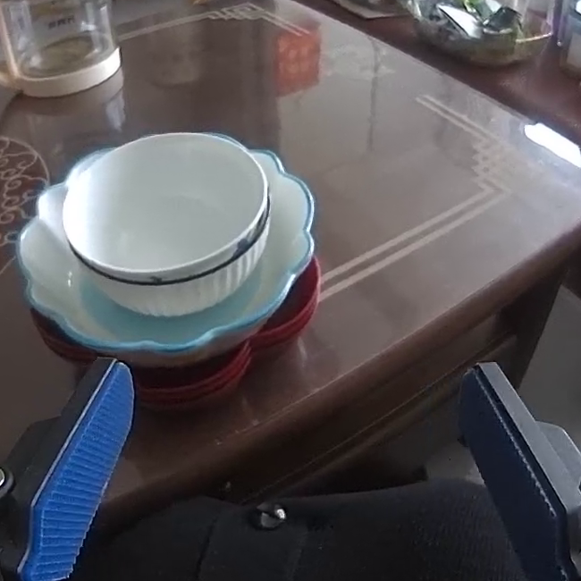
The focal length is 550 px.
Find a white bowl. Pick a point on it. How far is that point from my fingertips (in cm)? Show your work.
Where the fingertips would meet: pixel (293, 374), depth ~ 12.9 cm
White bowl: pixel (164, 209), depth ~ 32.2 cm
Forward = object depth - fingertip depth = 32.2 - 12.9 = 19.3 cm
Right of the fingertips ~ -7.5 cm
Down from the fingertips ~ -4.4 cm
Straight-line distance = sqrt(forward**2 + right**2 + down**2) = sqrt(19.3**2 + (-7.5)**2 + (-4.4)**2) = 21.2 cm
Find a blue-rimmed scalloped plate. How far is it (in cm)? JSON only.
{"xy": [61, 290], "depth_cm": 28.6}
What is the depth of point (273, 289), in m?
0.285
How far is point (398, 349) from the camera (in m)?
0.357
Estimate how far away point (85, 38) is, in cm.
63.7
